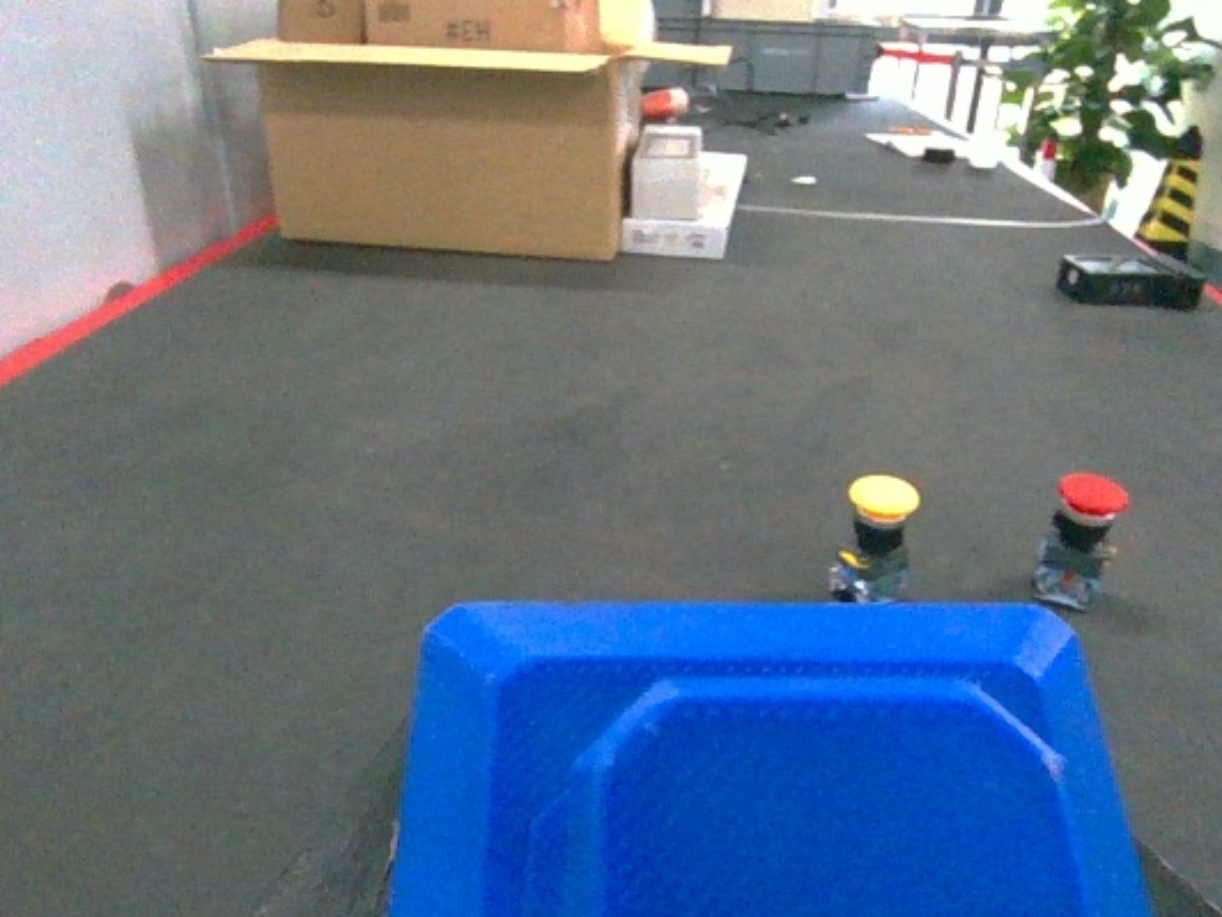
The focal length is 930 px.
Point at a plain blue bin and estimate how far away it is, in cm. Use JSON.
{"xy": [681, 812], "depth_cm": 6.1}
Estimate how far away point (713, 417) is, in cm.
82.0
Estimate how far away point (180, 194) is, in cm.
117.6
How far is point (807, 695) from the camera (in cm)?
6.4
